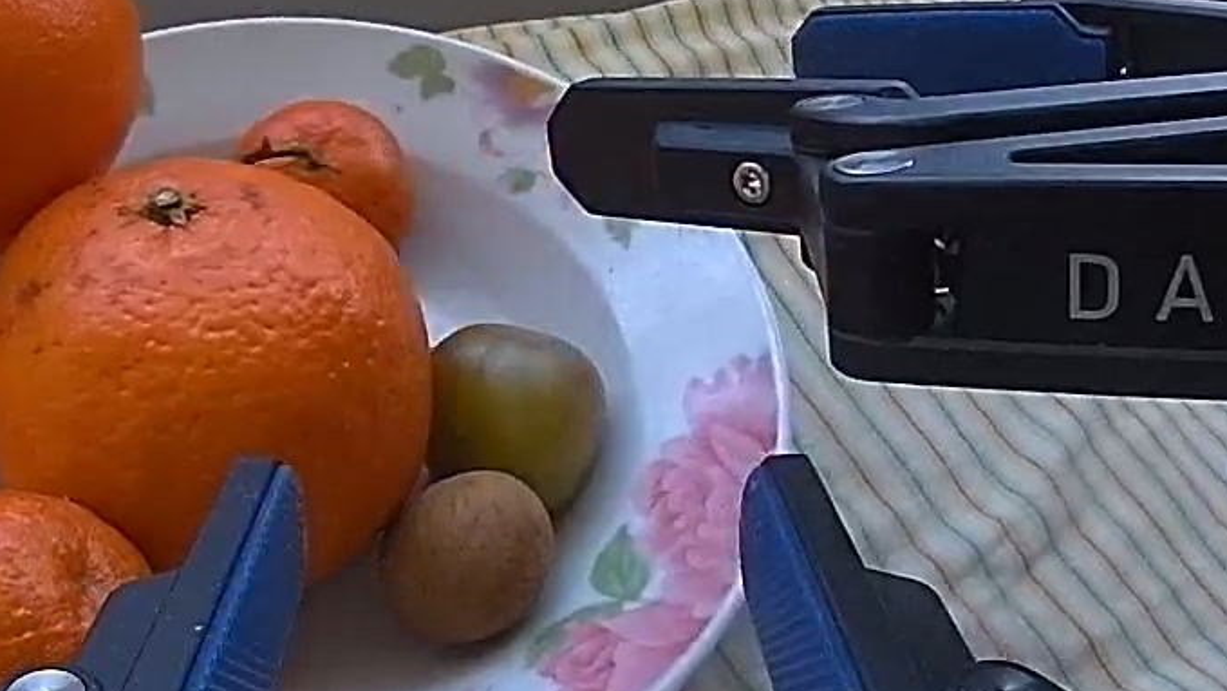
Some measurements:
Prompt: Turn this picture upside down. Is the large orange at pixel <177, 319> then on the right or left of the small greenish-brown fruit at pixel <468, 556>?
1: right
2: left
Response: 1

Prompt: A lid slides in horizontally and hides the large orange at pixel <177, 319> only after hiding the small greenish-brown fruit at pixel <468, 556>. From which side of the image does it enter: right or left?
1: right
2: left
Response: 1

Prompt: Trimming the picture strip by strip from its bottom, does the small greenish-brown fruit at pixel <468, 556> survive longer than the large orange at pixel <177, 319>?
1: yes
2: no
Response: 2

